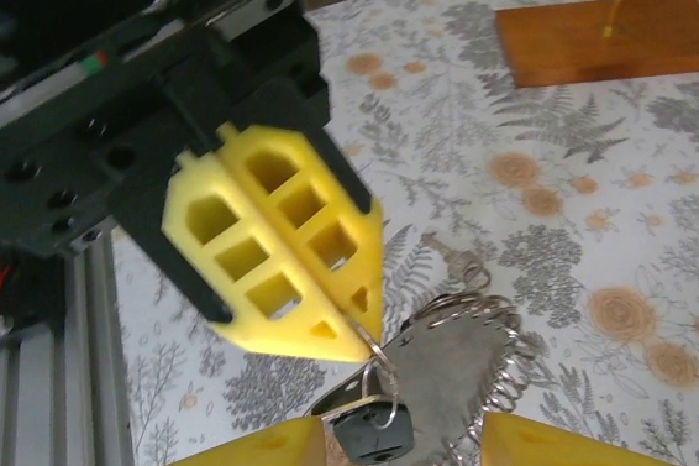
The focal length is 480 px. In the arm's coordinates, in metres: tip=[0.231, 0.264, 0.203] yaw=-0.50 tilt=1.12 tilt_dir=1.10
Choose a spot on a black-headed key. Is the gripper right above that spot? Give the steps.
Black-headed key: pixel (369, 432)
Going straight down, the gripper lands: below the image
Error right in the image ≈ -0.012 m
Error up in the image ≈ 0.015 m
Image right, in the arm's axes = (cos(yaw), sin(yaw)) = (cos(-0.50), sin(-0.50)) = (0.878, -0.479)
Image up, in the arm's axes = (-sin(yaw), cos(yaw)) = (0.479, 0.878)
Move = error right · image right + error up · image up = -0.012 · (0.878, -0.479) + 0.015 · (0.479, 0.878) = (-0.003, 0.019) m
Goal = tip + move = (0.231, 0.264) + (-0.003, 0.019) = (0.228, 0.283) m
Length of the move = √((-0.003)² + 0.019²) = 0.019 m
Lined up (within 0.02 m)? 0.019 < 0.02, so yes
